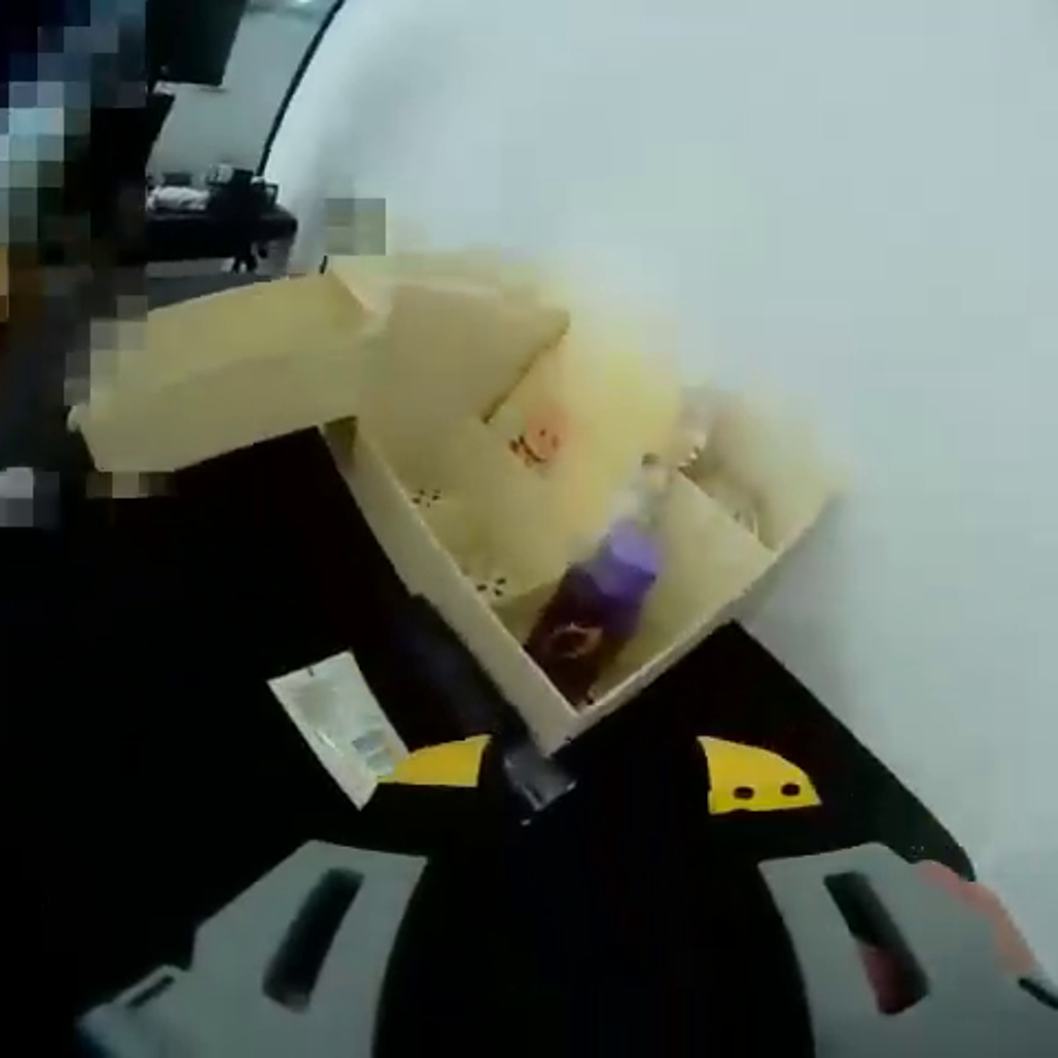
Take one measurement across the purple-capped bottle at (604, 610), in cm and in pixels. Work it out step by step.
Real size ≈ 3.7 cm
Edge pixels: (563, 579), (633, 633)
Size in the image = √((633 − 563)² + (633 − 579)²) = 88 px
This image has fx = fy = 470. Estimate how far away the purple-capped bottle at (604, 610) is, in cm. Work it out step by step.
Depth = focal length × real size ÷ size in the image = 470 × 3.7 ÷ 88 = 19.8 cm
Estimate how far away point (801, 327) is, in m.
0.289
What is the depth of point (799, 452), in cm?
30.9
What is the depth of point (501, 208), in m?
0.445
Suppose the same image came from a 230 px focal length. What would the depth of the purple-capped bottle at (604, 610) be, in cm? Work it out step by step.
Depth = focal length × real size ÷ size in the image = 230 × 3.7 ÷ 88 = 9.7 cm
